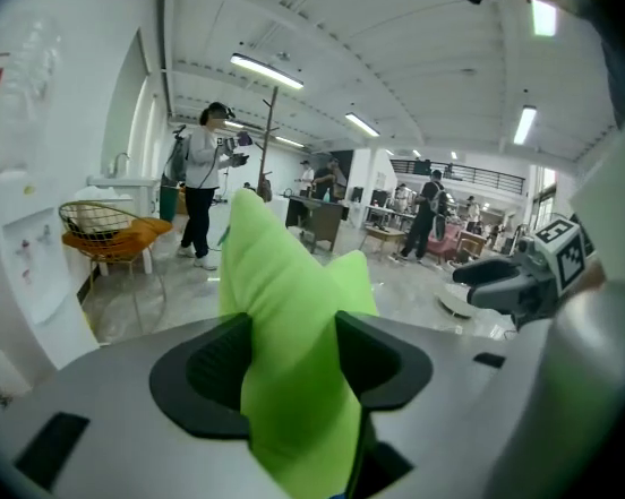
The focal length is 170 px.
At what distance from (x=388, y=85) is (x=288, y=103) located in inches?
87.03

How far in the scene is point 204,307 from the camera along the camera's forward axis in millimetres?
1036

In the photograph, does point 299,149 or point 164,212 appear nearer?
point 164,212

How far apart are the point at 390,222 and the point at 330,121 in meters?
3.394

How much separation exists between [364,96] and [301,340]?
4.067 m

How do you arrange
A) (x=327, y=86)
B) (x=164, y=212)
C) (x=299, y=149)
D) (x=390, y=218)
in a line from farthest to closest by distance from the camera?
(x=299, y=149), (x=390, y=218), (x=327, y=86), (x=164, y=212)

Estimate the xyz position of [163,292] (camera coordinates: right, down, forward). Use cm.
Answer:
(-109.4, 35.3, 99.8)

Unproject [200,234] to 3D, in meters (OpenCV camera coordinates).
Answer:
(-1.051, -0.124, 1.415)

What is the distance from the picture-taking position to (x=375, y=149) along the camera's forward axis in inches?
186.69

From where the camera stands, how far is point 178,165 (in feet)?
3.672

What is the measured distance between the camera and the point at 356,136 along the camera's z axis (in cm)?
473.3

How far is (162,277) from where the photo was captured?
3.753ft

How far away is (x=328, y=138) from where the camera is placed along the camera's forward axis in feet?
17.710

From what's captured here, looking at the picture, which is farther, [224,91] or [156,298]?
[224,91]

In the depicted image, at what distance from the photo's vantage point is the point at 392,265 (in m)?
2.717

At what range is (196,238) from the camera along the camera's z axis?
140.9 centimetres

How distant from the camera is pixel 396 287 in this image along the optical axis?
197.7 cm

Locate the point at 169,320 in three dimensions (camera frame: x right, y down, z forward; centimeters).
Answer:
(-86.4, 46.9, 81.8)

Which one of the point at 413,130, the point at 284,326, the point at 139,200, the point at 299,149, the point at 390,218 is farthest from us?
the point at 299,149

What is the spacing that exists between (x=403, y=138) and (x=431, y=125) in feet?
3.481

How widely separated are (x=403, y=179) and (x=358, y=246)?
3827 millimetres

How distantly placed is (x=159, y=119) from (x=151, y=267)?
13.338ft
